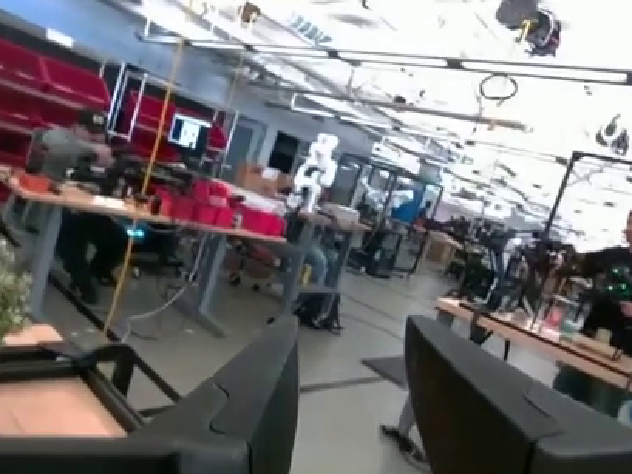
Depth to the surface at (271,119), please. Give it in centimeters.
About 506.5 cm from the camera.
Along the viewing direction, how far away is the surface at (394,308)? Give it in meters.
The surface at (394,308) sits about 4.745 m away.
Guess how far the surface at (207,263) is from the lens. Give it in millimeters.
3437 mm from the camera.
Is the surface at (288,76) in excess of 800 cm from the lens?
no
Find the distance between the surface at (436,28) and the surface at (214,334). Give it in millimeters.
Around 2860 mm, point to point.
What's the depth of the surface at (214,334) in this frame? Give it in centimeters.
The depth is 321.0 cm.
